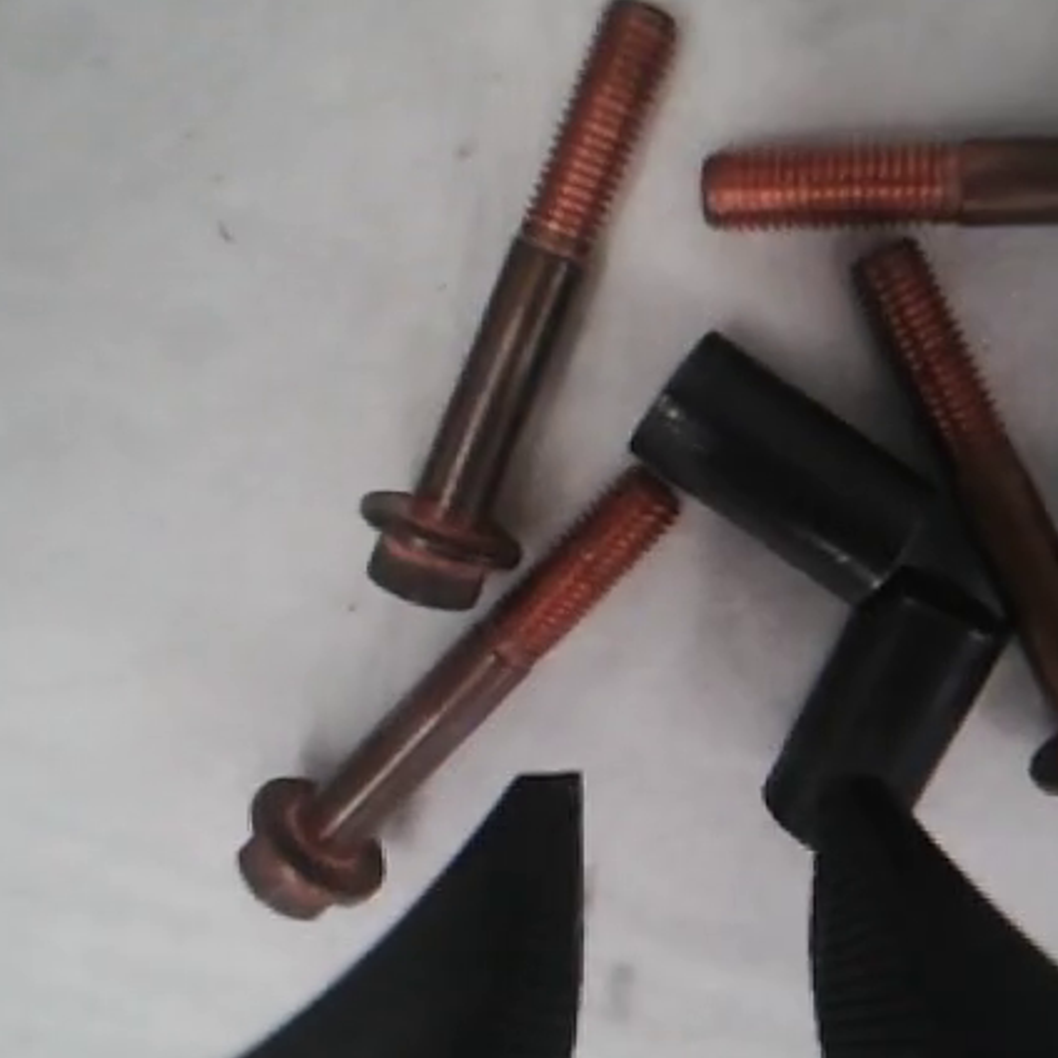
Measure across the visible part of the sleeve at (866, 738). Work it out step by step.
Real span ≈ 3.4 cm
Endpoints: (806, 845), (954, 585)
Span in the image = sqrt((954 - 806)^2 + (845 - 585)^2) = 299 px
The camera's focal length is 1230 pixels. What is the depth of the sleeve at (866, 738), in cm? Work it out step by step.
Depth = focal length * real span / span in the image = 1230 * 3.4 / 299 = 14.0 cm
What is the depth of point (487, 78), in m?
0.146
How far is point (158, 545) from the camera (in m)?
0.163
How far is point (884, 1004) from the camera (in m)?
0.088
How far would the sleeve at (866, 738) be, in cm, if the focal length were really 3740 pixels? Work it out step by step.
Depth = focal length * real span / span in the image = 3740 * 3.4 / 299 = 42.5 cm
